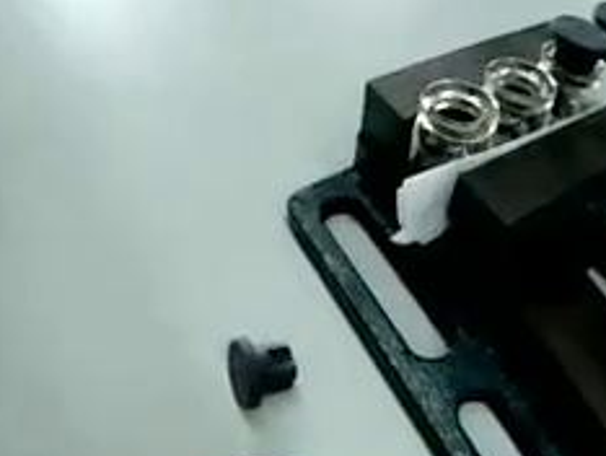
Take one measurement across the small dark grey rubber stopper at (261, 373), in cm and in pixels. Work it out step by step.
Physical size ≈ 1.7 cm
Endpoints: (229, 373), (296, 373)
Size in the image = 296 - 229 = 67 px
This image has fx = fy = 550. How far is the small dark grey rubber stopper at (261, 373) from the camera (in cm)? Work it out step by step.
Distance = focal length * physical size / size in the image = 550 * 1.7 / 67 = 14.0 cm
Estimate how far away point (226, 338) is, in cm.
15.6
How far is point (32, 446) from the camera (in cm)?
14.1
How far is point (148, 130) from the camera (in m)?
0.212
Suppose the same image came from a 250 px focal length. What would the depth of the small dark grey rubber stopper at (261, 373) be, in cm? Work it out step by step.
Distance = focal length * physical size / size in the image = 250 * 1.7 / 67 = 6.3 cm
